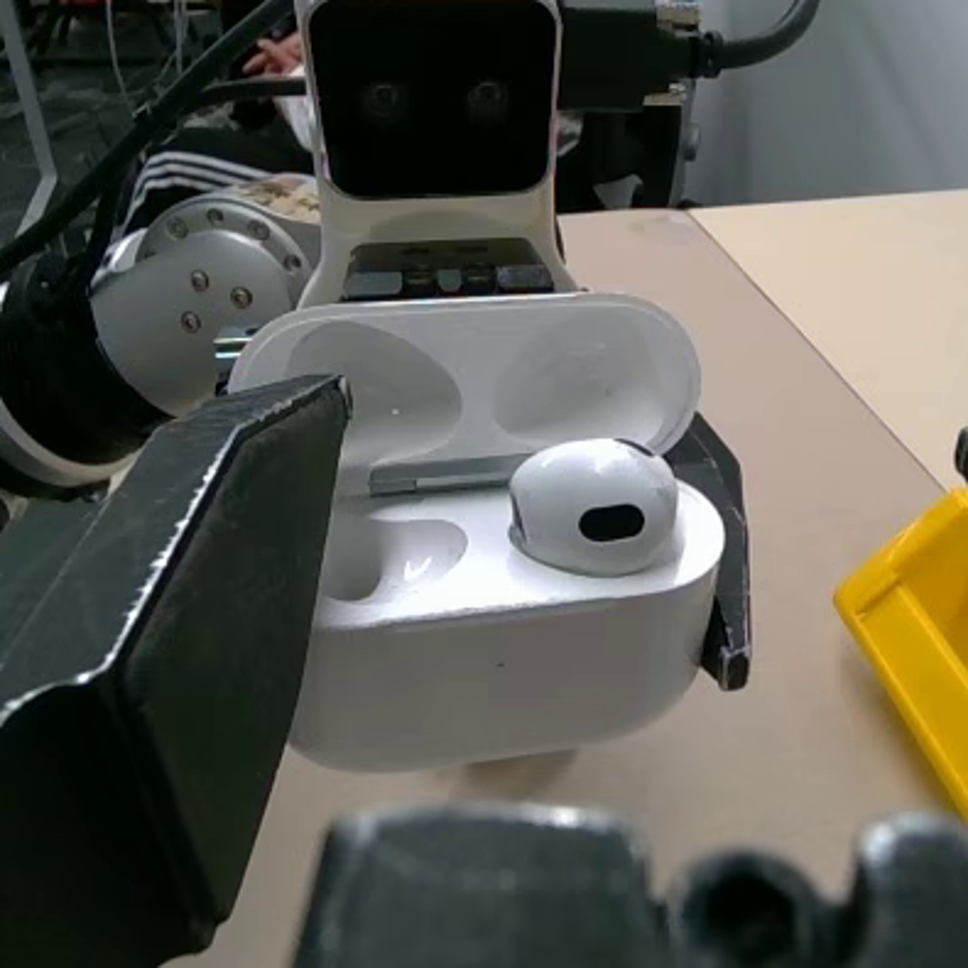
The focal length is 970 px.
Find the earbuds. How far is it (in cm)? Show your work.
Position in the image: (594, 501)
Edges: (513, 508), (677, 508)
Size in the image = 677 - 513 = 164 px
Real size: about 1.9 cm
Distance = focal length * real size / size in the image = 970 * 1.9 / 164 = 11.2 cm
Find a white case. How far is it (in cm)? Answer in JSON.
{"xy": [496, 530], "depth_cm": 11.7}
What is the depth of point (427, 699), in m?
0.11
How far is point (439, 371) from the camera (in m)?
0.14
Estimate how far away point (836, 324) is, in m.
0.60
